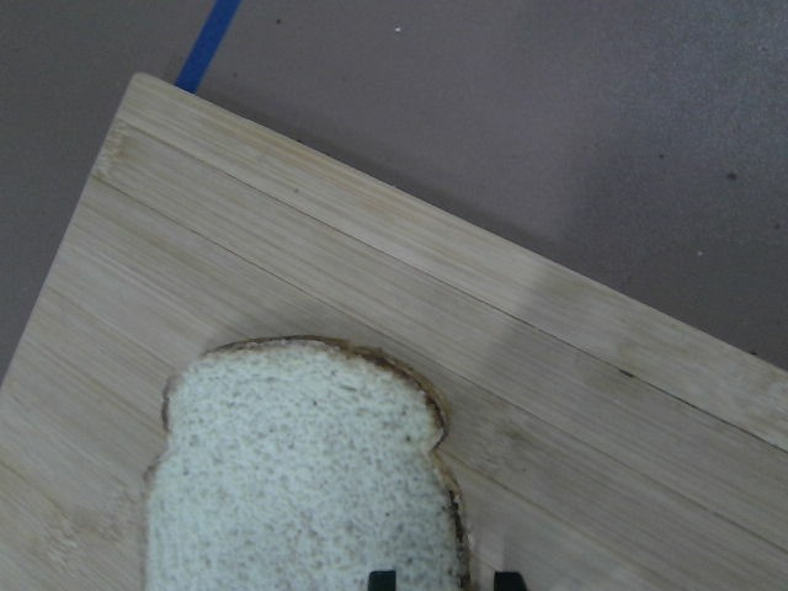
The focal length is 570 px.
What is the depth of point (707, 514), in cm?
15.1
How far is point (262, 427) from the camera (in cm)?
17.2
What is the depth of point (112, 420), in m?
0.205
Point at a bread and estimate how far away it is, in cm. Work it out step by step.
Pixel: (296, 482)
Opposite edges: (155, 462), (445, 462)
Size in the image = 445 − 155 = 290 px
Actual size ≈ 9.3 cm
Distance = focal length × actual size / size in the image = 570 × 9.3 / 290 = 18.3 cm
